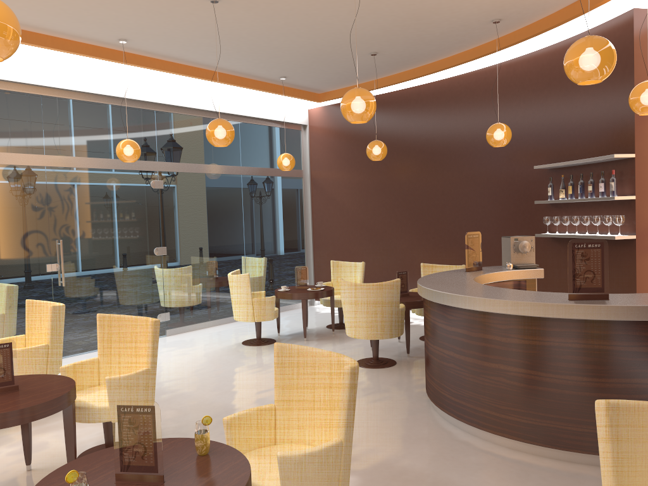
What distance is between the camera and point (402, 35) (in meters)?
7.17

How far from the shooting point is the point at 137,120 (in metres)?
8.13

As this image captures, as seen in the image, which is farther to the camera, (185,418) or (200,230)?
(200,230)

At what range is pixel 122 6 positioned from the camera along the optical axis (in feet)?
19.2

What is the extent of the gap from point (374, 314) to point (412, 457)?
2.31 metres

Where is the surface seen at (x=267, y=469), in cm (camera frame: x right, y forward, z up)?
(-29, 284, -114)

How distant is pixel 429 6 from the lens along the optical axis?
6.17 m

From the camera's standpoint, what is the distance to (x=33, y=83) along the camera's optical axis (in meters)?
6.96

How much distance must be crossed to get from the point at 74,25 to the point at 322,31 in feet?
9.38

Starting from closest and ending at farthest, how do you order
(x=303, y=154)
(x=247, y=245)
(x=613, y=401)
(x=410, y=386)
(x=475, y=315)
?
(x=613, y=401) < (x=475, y=315) < (x=410, y=386) < (x=247, y=245) < (x=303, y=154)

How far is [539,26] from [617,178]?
6.80 ft

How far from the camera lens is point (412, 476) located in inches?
146

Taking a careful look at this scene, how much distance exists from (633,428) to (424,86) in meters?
7.64

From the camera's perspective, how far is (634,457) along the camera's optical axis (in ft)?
6.76

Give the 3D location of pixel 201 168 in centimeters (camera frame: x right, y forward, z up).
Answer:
(-196, 898, 119)

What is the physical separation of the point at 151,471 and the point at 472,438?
277cm

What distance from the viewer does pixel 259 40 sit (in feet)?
23.5

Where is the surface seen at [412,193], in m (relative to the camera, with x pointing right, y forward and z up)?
(1.47, 9.29, 0.81)

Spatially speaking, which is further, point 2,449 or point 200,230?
point 200,230

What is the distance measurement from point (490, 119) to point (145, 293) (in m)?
5.63

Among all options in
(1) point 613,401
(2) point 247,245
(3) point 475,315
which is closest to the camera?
(1) point 613,401

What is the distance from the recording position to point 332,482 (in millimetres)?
2621

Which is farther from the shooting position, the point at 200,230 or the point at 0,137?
the point at 200,230
